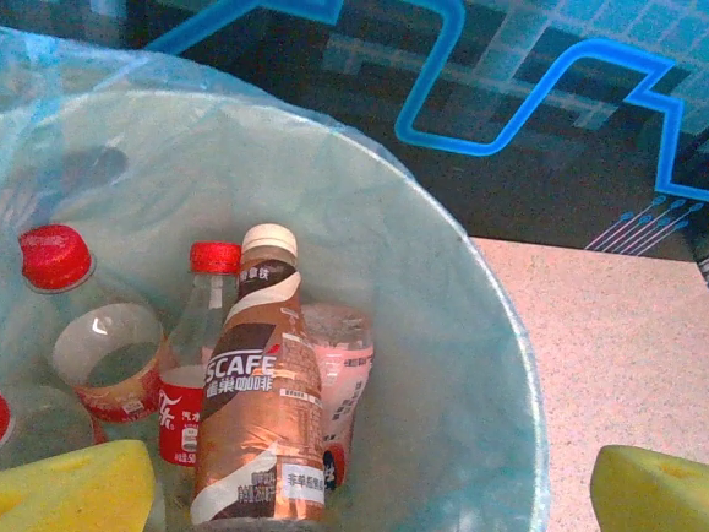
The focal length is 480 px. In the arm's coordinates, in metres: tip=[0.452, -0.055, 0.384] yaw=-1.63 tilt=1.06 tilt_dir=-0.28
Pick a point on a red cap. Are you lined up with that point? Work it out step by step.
Red cap: at (58, 258)
Where the gripper would land if it went straight down: (260, 523)
Gap right in the image ~ -0.107 m
Gap up in the image ~ 0.109 m
Image right, in the arm's axes = (cos(yaw), sin(yaw)) = (cos(-1.63), sin(-1.63)) = (-0.059, -0.998)
Image up, in the arm's axes = (-sin(yaw), cos(yaw)) = (0.998, -0.059)
Move = gap right * image right + gap up * image up = -0.107 * (-0.059, -0.998) + 0.109 * (0.998, -0.059) = (0.115, 0.100) m
New position = tip + move = (0.452, -0.055) + (0.115, 0.100) = (0.567, 0.045) m
Distance to move = sqrt(0.115**2 + 0.100**2) = 0.152 m
Lined up (within 0.02 m)? 0.152 >= 0.02, so no
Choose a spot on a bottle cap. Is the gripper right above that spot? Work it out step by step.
Bottle cap: at (210, 256)
Where the gripper would land if it went straight down: (260, 523)
Gap right in the image ~ -0.040 m
Gap up in the image ~ 0.141 m
Image right, in the arm's axes = (cos(yaw), sin(yaw)) = (cos(-1.63), sin(-1.63)) = (-0.059, -0.998)
Image up, in the arm's axes = (-sin(yaw), cos(yaw)) = (0.998, -0.059)
Move = gap right * image right + gap up * image up = -0.040 * (-0.059, -0.998) + 0.141 * (0.998, -0.059) = (0.143, 0.032) m
New position = tip + move = (0.452, -0.055) + (0.143, 0.032) = (0.595, -0.023) m
Distance to move = sqrt(0.143**2 + 0.032**2) = 0.147 m
Lined up (within 0.02 m)? 0.147 >= 0.02, so no
